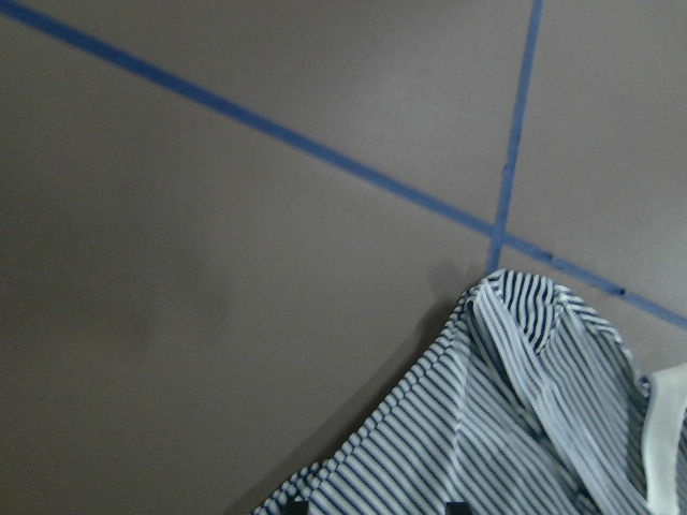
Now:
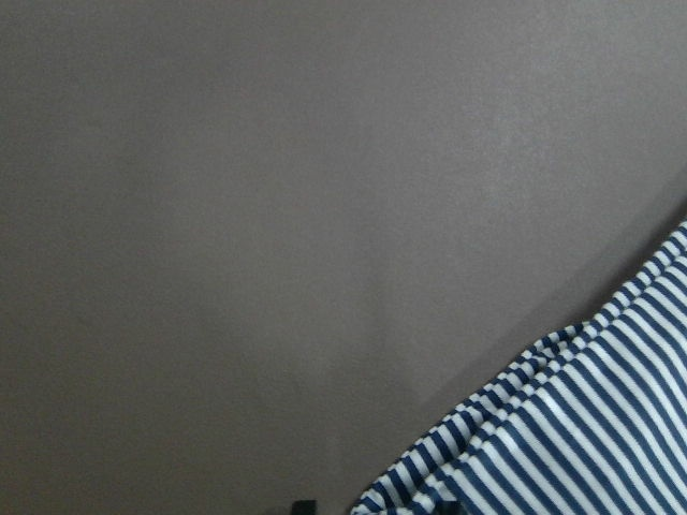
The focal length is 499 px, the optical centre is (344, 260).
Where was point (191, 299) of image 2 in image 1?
[29, 476]
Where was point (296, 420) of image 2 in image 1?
out of view
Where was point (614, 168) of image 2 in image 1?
[358, 344]
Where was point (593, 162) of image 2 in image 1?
[343, 340]
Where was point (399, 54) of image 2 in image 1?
[205, 267]
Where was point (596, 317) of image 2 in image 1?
[327, 464]
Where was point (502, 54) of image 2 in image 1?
[284, 262]
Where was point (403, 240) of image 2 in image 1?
[199, 413]
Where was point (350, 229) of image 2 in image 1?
[159, 408]
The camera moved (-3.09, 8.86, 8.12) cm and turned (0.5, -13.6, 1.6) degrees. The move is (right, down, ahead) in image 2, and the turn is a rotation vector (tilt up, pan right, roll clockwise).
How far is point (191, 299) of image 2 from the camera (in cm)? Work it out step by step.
Match in image 1: (29, 476)
Lens distortion: small
Corrected for the turn = (29, 476) rotated by (-0.5, 13.6, -1.6) degrees = (180, 464)
Parallax in y = 464 - 299 = 165 px
Pixels from centre = 464 - 260 = 204 px
Depth = (focal length · move down - pixels from centre · move ahead) / parallax = (499 · 8.86 - 204 · 8.12) / 165 = (4421.14 - 1656.48) / 165 = 2764.66 / 165 = 16.8 cm
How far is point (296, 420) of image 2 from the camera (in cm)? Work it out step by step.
Match in image 1: out of view, so can't triangulate
Depth by eye ≈ 16.4 cm
